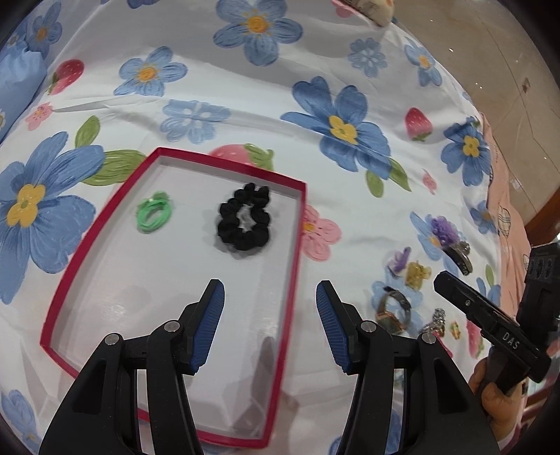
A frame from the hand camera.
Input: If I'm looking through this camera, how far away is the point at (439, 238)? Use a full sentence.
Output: The point at (439, 238) has a depth from the camera of 364 millimetres.
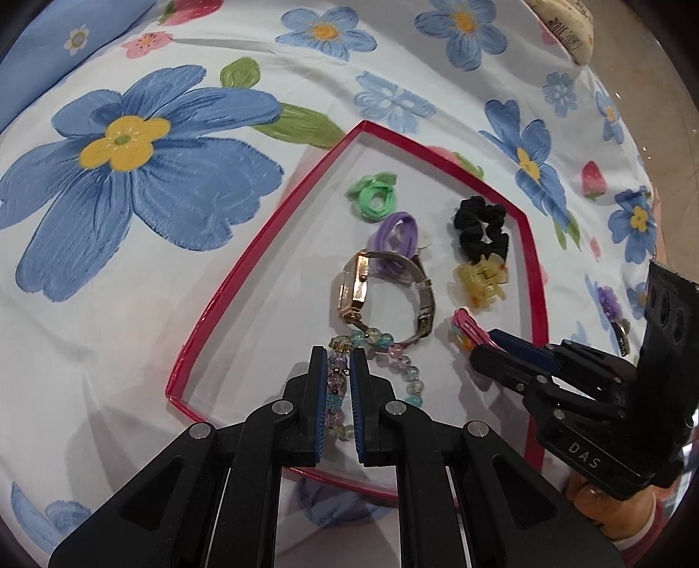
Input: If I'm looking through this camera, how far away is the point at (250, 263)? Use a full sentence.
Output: The point at (250, 263) has a depth from the camera of 133 millimetres.
